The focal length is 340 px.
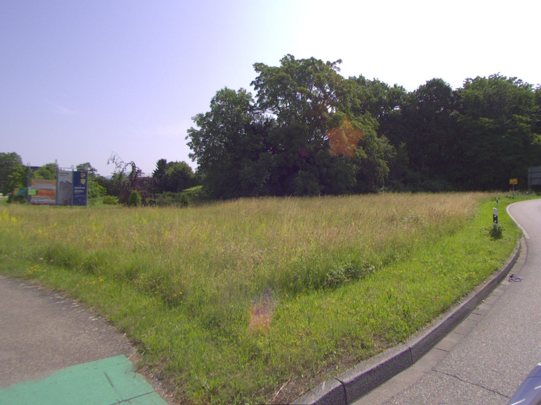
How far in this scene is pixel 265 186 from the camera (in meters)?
42.5

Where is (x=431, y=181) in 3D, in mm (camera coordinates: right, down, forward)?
(28497, -3573, 58696)

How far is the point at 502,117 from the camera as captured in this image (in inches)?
2317

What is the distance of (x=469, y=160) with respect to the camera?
199ft

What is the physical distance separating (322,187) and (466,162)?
116 feet

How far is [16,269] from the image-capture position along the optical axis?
21.6ft

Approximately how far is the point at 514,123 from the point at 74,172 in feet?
233

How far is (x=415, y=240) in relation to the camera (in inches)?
357

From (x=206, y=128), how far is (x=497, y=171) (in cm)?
5095

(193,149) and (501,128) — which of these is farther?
(501,128)

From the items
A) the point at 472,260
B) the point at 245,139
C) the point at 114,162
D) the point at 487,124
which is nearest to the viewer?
the point at 472,260

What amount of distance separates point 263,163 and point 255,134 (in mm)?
5228

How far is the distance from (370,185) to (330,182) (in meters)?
11.7

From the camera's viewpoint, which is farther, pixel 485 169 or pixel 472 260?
pixel 485 169

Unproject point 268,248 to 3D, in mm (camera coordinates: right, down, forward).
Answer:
(-41, 915, 6932)

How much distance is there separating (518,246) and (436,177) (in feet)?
191

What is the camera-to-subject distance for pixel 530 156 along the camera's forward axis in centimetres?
5657

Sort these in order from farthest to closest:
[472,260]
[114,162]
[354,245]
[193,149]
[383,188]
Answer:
1. [383,188]
2. [193,149]
3. [114,162]
4. [472,260]
5. [354,245]

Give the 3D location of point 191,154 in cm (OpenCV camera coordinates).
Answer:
(-1090, -639, 4651)

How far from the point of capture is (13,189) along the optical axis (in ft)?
130

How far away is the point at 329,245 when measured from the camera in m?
6.79

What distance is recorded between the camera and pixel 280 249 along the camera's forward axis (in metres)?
6.81

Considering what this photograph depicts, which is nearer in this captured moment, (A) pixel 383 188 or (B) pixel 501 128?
(A) pixel 383 188
